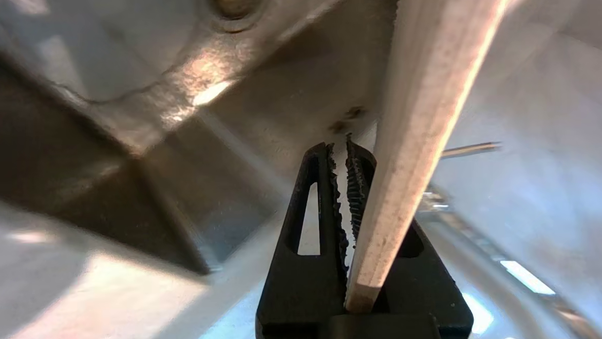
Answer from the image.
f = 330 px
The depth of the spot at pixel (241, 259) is 15.0 inches.
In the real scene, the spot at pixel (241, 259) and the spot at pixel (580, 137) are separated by 20.3 inches, point to point.
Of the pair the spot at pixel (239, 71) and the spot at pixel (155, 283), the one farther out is the spot at pixel (239, 71).
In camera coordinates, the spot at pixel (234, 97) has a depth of 18.5 inches.
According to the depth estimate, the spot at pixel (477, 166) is 18.9 inches from the camera.
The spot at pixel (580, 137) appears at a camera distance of 18.7 inches.
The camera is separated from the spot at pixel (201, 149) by 17.6 inches.
